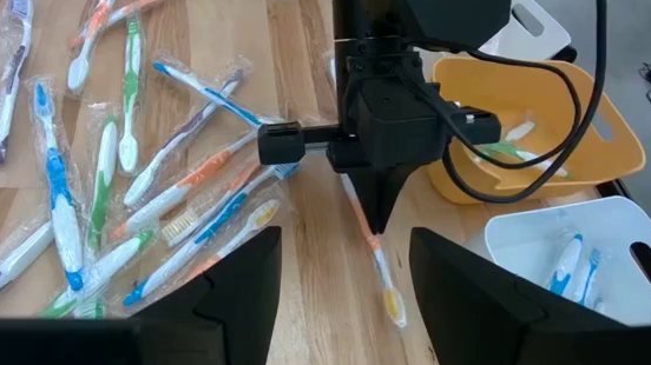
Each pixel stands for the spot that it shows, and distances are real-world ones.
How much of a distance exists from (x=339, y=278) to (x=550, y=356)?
26.8 cm

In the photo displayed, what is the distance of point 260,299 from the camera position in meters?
0.08

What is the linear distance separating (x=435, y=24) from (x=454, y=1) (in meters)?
0.01

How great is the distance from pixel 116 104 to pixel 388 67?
23.7cm

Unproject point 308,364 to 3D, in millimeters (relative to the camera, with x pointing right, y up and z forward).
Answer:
(-12, -130, 274)

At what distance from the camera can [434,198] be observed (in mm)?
395

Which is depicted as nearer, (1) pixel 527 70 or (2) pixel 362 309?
(2) pixel 362 309

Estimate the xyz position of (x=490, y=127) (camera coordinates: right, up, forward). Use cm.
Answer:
(11.8, 3.9, 27.8)

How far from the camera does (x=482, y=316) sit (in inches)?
2.77

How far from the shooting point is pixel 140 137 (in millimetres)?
320

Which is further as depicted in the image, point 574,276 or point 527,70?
point 527,70

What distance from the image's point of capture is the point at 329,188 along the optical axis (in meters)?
0.36

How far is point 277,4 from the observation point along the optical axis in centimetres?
47.6

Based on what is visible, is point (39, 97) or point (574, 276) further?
point (574, 276)

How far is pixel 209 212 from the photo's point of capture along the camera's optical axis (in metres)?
0.30

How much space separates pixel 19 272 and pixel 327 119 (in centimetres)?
28.6

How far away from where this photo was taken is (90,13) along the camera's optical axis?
0.37 m

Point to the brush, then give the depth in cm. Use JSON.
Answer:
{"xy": [387, 287], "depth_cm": 32.4}
